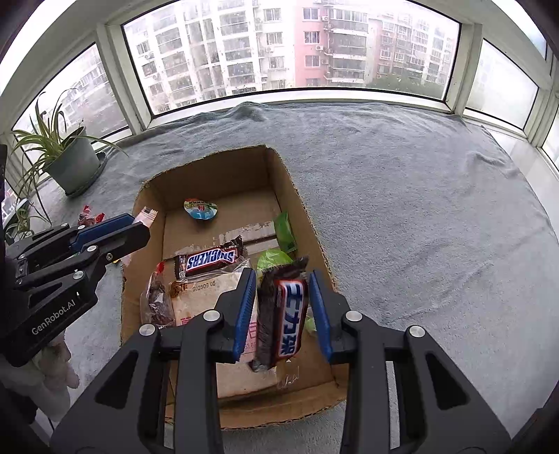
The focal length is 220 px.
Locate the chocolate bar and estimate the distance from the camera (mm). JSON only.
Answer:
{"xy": [285, 314], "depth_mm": 97}

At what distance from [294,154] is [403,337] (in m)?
0.30

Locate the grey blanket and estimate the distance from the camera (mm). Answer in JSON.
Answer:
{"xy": [419, 209], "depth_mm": 249}

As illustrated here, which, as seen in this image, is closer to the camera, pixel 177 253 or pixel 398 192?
pixel 177 253

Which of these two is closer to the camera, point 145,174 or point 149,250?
point 149,250

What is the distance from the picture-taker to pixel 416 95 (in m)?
0.44

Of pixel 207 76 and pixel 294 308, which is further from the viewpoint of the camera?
pixel 207 76

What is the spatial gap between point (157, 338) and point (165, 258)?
0.616 ft

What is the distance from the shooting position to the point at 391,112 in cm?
41.0

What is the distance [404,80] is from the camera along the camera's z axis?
0.41 m

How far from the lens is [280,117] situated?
1.322 feet

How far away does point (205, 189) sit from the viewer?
0.26 metres

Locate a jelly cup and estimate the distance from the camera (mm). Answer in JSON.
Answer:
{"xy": [202, 209], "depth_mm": 239}

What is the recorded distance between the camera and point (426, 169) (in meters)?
0.29

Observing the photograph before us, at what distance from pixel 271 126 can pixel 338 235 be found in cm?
25.8

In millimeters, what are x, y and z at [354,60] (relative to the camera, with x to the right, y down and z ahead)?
(175, -379, 383)

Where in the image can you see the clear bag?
(209,297)

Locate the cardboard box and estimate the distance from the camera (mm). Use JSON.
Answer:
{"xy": [300, 209], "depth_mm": 189}

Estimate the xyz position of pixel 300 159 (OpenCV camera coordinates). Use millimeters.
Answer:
(30, -93, 318)

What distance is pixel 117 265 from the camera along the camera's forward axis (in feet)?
0.75

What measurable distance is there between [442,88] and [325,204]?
0.58 meters

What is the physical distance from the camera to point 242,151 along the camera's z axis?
0.24 meters
